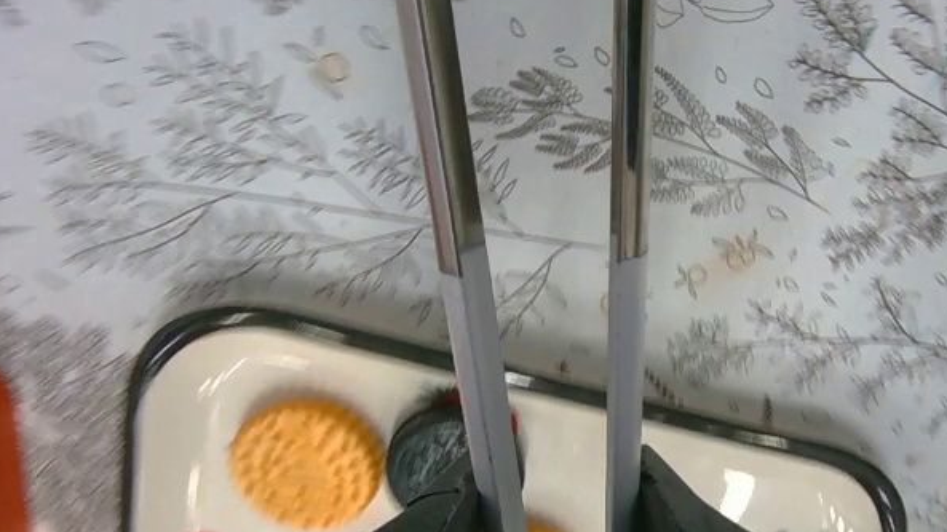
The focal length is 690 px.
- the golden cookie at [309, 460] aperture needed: 48 millimetres.
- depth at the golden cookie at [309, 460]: 227 millimetres.
